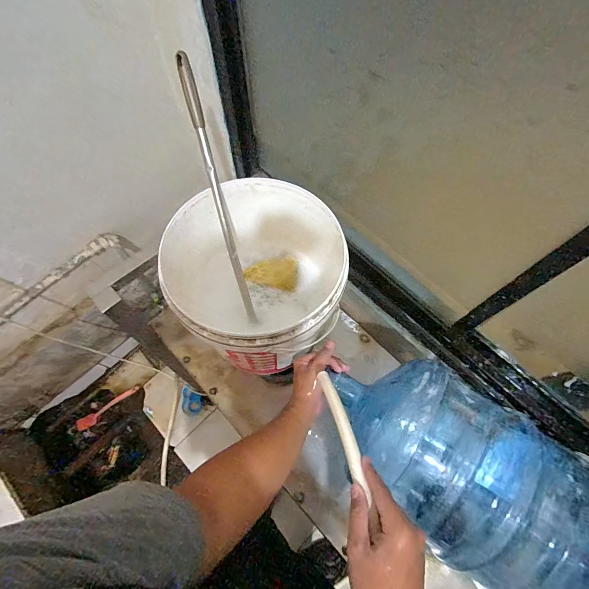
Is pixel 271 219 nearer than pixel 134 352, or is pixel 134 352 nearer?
pixel 271 219

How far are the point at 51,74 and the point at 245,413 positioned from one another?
85.1cm

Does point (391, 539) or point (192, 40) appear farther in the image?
point (192, 40)

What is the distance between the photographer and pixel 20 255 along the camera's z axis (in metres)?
0.897

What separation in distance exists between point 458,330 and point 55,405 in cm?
142.8

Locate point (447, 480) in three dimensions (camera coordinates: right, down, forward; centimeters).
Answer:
(20.6, 25.0, 45.4)

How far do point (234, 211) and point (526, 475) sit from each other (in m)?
0.620

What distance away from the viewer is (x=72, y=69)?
75.8 cm

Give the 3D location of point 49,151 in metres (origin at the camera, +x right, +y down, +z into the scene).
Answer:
(-0.610, -0.358, 0.842)

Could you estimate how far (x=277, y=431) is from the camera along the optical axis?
0.520 meters

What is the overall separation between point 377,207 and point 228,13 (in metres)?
0.465

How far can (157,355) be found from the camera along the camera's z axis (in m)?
1.494

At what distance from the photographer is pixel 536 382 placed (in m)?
0.703

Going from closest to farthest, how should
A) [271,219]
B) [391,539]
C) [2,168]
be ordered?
[391,539] → [271,219] → [2,168]

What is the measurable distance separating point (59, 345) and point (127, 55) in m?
0.943

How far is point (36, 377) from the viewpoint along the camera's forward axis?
3.858ft

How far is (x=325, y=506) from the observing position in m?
0.654

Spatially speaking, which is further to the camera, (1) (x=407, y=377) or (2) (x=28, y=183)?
(2) (x=28, y=183)

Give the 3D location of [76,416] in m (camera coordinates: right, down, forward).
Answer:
(-0.878, 0.491, 1.358)

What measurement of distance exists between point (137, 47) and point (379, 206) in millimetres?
711

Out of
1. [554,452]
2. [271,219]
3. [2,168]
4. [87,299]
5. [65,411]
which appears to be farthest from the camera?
[65,411]

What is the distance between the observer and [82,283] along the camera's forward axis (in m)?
1.040

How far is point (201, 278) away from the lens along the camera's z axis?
0.708 metres
